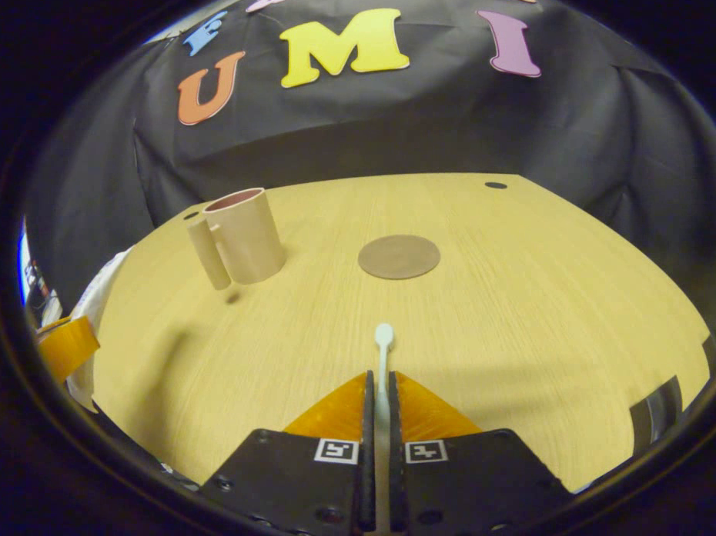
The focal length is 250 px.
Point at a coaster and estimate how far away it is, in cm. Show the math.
Position in the image: (399, 256)
Opposite edges: (359, 256), (439, 256)
Apparent size = 439 − 359 = 80 px
True size ≈ 8.8 cm
Depth = focal length × true size ÷ apparent size = 250 × 8.8 ÷ 80 = 27.5 cm
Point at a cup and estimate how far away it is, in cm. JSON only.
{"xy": [234, 237], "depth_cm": 20.5}
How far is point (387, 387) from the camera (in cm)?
12.4
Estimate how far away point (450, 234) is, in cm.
30.5
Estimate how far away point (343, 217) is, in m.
0.380
